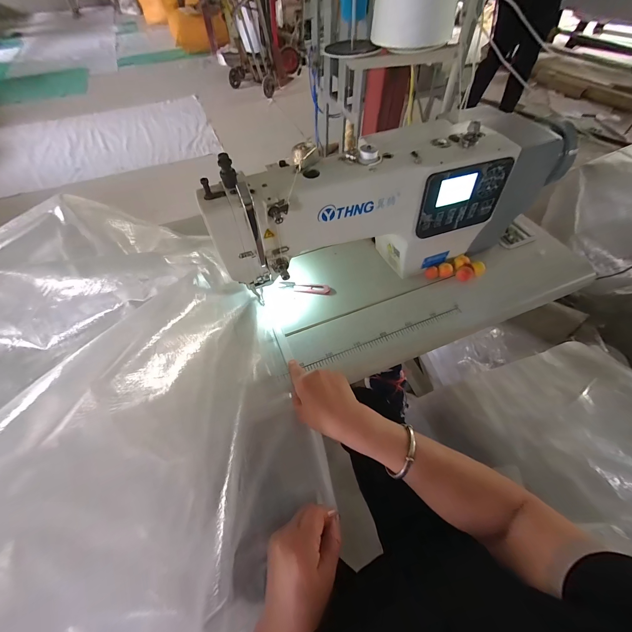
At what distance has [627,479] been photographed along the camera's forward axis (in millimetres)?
583

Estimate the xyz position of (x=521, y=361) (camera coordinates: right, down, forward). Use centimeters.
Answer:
(57.4, 12.6, 80.4)

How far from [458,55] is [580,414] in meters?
0.848

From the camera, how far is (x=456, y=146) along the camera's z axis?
410mm

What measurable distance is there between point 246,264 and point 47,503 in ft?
1.055

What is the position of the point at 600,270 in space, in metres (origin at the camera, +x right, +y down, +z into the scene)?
(1.132, -0.181, 1.143)

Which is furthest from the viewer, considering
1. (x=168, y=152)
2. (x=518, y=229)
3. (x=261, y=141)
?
(x=261, y=141)

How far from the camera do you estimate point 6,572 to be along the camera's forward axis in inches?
8.98

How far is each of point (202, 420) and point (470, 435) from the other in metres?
0.644

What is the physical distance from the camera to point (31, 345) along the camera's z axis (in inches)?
18.89

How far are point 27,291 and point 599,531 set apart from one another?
99.9 centimetres

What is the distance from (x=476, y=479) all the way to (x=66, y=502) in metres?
0.431

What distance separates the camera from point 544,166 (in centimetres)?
47.1

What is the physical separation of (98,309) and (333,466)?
563 millimetres

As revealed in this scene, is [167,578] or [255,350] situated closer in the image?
[167,578]

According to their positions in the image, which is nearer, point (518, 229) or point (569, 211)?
point (518, 229)

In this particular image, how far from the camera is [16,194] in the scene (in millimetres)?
1840

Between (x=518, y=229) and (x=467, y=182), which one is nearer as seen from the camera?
(x=467, y=182)

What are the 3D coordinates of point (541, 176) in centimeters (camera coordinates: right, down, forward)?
(37.9, -23.4, 48.3)

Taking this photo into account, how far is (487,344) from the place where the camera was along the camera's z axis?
0.935m

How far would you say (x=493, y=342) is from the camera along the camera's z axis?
939mm

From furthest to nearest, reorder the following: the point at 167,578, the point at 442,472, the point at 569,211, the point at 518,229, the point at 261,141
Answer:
1. the point at 261,141
2. the point at 569,211
3. the point at 518,229
4. the point at 442,472
5. the point at 167,578

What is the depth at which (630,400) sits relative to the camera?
2.262ft
